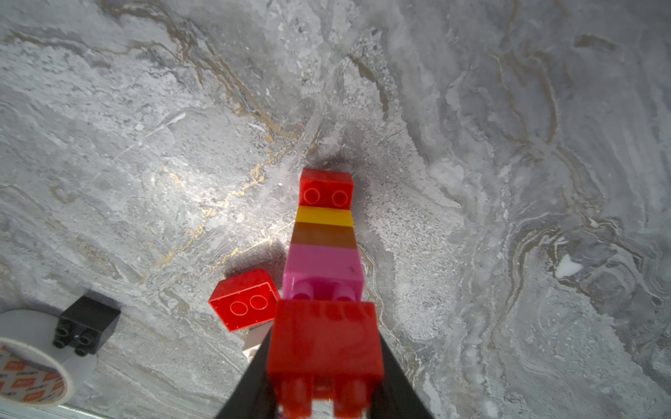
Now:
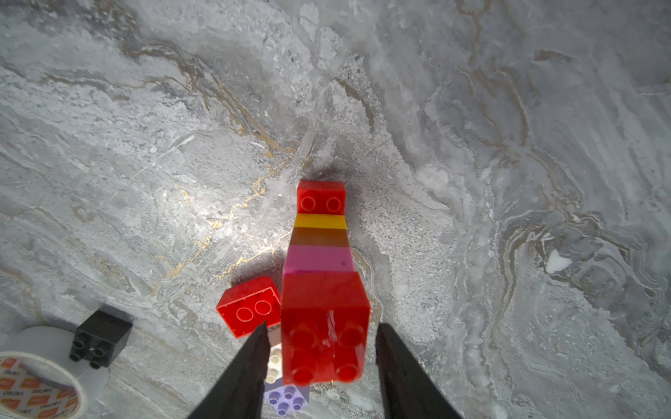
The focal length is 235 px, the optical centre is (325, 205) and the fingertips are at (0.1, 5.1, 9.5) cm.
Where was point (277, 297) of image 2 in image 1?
[274, 292]
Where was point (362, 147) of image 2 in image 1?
[373, 135]
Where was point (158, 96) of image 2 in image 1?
[144, 65]
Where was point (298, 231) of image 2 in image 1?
[300, 226]
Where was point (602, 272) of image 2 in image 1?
[612, 279]
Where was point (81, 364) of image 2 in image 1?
[65, 351]
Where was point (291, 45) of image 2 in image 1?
[299, 12]
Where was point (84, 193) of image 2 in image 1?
[63, 172]
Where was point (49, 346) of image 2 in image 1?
[31, 331]
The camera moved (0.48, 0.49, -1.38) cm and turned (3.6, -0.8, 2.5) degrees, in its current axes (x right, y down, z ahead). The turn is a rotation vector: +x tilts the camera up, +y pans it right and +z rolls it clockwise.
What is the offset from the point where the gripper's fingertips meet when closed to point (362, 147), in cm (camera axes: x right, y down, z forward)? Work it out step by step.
In image 1: (373, 135)
Lens distortion: small
Corrected for the turn = (373, 135) rotated by (-3.6, 0.8, -2.5) degrees = (373, 149)
Disparity in x = 373 − 362 = 11 px
Pixels from centre = 373 − 325 = 48 px
Depth = (focal length × move right − pixels from centre × move ahead) ÷ disparity = (235 × 0.48 − 48 × (-1.38)) ÷ 11 = (112.8 − (-66.24)) ÷ 11 = 179.04 ÷ 11 = 16.3 cm
Right of the camera ≈ 2.5 cm
Down from the camera ≈ -3.8 cm
Offset = (right, down, depth) − fingertips = (2.5, -3.8, 16.3) − (0.1, 5.1, 9.5) = (2.4, -8.9, 6.8) cm
Between the fingers? no
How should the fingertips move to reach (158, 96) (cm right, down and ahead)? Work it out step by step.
In image 1: (144, 65)
Lens distortion: small
Corrected for the turn = (144, 65) rotated by (-3.6, 0.8, -2.5) degrees = (150, 93)
Disparity in x = 150 − 158 = -8 px, too small to triangulate
Depth by eye ≈ 14.9 cm
Right of the camera ≈ -10.6 cm
Down from the camera ≈ -6.4 cm
Offset = (right, down, depth) − fingertips = (-10.6, -6.4, 14.9) − (0.1, 5.1, 9.5) = (-10.7, -11.5, 5.4) cm
Between the fingers? no
